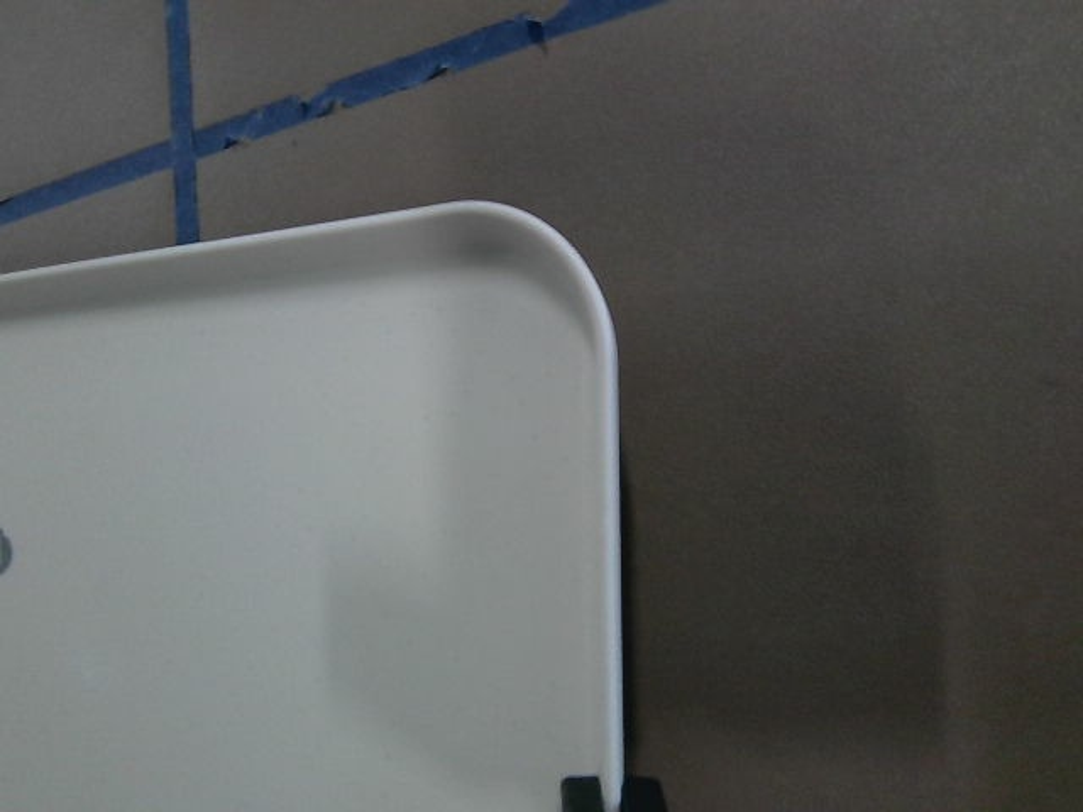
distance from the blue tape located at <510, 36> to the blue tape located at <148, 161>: 13.7cm
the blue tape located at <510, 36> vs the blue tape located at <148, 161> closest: The blue tape located at <510, 36>
